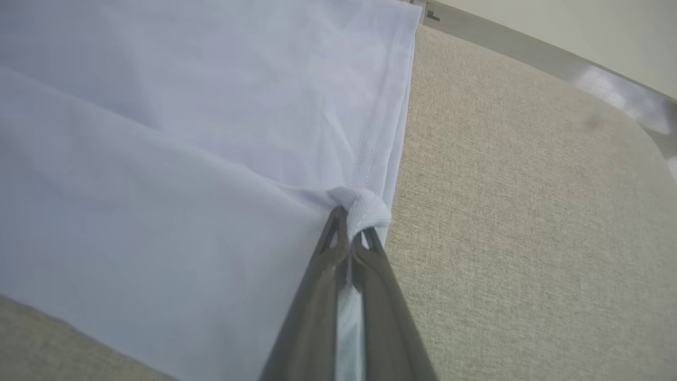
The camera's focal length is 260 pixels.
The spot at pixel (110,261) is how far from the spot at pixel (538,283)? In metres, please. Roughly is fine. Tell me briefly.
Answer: 0.23 m
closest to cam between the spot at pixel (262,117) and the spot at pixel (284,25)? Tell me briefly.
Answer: It looks like the spot at pixel (262,117) is nearer.
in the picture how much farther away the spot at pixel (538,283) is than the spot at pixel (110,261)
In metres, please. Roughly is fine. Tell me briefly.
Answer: Around 0.04 m, I think.
